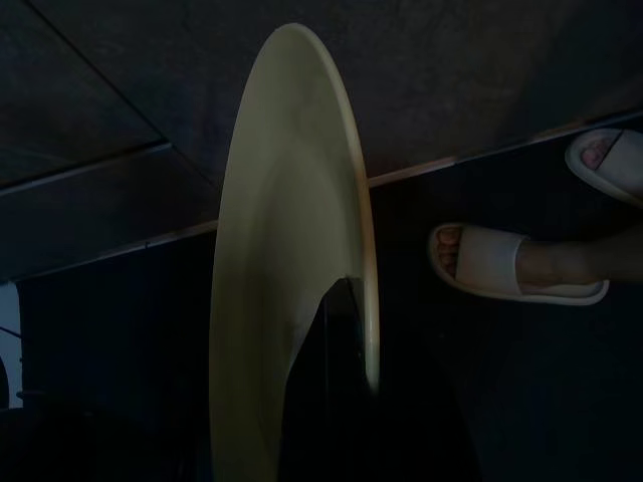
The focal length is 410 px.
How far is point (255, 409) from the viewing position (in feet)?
0.63

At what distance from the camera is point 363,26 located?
0.987ft

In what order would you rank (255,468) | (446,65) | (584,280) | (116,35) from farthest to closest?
(584,280) > (446,65) > (116,35) > (255,468)

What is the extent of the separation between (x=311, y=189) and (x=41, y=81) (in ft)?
0.84

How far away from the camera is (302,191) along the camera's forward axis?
0.15 m

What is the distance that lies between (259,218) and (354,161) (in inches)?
5.11

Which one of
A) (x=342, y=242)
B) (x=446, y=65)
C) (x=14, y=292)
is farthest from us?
(x=14, y=292)

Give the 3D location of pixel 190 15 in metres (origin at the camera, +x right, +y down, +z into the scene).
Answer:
(-0.083, -0.140, 0.257)

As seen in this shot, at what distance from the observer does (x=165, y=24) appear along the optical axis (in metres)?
0.26

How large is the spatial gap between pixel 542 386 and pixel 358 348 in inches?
23.98

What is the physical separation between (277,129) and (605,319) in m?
0.61

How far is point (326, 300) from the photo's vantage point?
0.09 metres

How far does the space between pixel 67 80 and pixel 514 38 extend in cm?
36.2

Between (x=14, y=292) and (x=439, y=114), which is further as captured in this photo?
(x=14, y=292)

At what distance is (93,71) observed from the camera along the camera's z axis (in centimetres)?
28.4

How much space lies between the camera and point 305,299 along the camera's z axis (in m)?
0.15

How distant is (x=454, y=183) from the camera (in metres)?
0.66

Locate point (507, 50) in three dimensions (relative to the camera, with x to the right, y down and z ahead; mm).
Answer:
(170, -167, 364)

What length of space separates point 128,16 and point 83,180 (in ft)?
0.74

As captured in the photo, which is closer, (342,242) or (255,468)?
(342,242)

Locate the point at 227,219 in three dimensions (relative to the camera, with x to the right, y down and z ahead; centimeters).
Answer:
(-4.8, -0.8, 21.1)

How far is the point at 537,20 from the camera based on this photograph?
335 mm

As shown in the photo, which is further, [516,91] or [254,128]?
[516,91]
